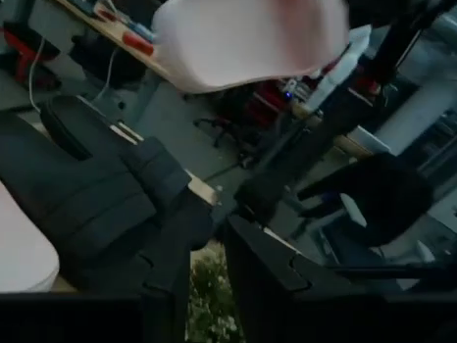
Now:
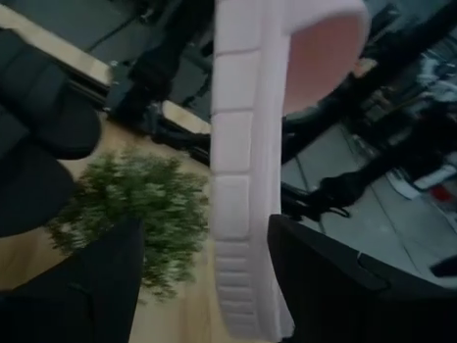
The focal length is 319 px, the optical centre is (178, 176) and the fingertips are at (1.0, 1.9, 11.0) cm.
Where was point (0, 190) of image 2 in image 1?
[122, 257]
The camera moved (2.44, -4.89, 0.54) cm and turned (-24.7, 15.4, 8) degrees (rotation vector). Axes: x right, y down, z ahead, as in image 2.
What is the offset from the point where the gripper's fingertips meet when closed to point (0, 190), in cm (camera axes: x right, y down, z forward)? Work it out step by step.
Match in image 1: (122, 257)
Lens distortion: small
With the camera's turn undone = (122, 257) rotated by (24.7, -15.4, -8) degrees = (31, 132)
Shift in y = 132 - 190 = -58 px
Pixels from centre = 132 - 176 = -44 px
Depth = (focal length * move down - pixels from centre * move ahead) / shift = (319 * (-4.89) - (-44) * 0.54) / (-58) = (-1559.91 - (-23.76)) / (-58) = -1536.15 / (-58) = 26.5 cm
Right of the camera ≈ -14.9 cm
Down from the camera ≈ 1.2 cm
Offset = (right, down, depth) - fingertips = (-14.9, 1.2, 26.5) - (1.0, 1.9, 11.0) = (-15.9, -0.7, 15.5) cm
Is that point where the fingertips would close? no
